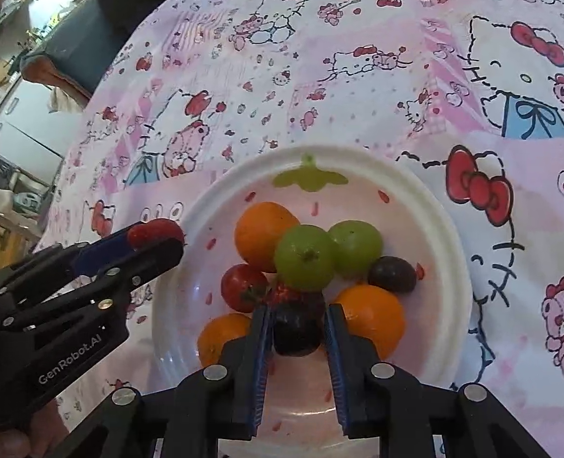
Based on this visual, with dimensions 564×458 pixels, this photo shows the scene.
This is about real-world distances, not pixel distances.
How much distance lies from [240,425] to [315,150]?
166mm

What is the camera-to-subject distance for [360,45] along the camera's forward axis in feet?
0.764

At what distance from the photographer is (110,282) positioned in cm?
12.3

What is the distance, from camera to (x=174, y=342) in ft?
0.631

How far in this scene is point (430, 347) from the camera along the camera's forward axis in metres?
0.128

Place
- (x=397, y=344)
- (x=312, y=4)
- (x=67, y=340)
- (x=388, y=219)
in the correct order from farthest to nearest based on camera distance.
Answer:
(x=312, y=4)
(x=388, y=219)
(x=397, y=344)
(x=67, y=340)

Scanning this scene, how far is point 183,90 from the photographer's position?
318mm

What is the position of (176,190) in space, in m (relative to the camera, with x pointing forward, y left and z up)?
(0.247, 0.089, 0.033)

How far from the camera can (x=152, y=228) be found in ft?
0.571

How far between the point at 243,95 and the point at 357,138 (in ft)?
0.432

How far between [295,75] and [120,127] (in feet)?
0.729

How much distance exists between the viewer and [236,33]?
0.325m

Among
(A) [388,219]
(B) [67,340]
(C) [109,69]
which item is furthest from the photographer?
(C) [109,69]

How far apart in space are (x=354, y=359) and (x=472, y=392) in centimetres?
3.8

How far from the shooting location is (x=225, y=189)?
217 millimetres

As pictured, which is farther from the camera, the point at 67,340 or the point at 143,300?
the point at 143,300

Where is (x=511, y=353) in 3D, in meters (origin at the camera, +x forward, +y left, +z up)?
(0.111, -0.114, -0.062)

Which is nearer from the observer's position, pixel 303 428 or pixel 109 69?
pixel 303 428

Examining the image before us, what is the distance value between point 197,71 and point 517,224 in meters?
0.351

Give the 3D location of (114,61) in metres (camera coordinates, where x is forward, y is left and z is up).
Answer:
(0.358, 0.252, 0.250)

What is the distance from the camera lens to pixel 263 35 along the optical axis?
0.302m

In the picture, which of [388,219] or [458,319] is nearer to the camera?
[458,319]

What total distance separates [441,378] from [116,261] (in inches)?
6.57
